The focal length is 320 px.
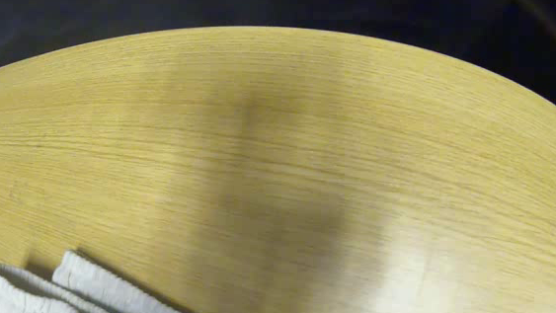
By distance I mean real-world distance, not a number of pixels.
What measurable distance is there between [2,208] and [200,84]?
0.199 meters

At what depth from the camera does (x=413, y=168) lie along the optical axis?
165 millimetres

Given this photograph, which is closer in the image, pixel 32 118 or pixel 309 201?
pixel 309 201

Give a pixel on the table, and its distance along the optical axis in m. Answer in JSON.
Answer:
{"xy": [313, 174], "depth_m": 0.169}

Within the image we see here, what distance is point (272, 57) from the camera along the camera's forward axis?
20.9 centimetres

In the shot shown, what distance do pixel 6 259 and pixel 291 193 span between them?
0.718ft

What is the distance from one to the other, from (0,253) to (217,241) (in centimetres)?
18.5

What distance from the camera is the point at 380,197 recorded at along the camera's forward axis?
160mm

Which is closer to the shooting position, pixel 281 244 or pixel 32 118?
pixel 281 244

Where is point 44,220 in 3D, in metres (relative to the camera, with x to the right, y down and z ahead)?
(-0.162, 0.045, 0.174)

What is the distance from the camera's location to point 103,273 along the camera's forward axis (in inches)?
5.62

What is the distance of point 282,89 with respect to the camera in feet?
0.642

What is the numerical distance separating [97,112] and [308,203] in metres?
0.170

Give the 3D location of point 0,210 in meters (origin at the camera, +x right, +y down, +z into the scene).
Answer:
(-0.225, 0.038, 0.184)

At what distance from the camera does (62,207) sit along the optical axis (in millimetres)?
177

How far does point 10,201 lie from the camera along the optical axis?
18.7cm

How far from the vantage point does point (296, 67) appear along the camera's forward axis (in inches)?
7.97
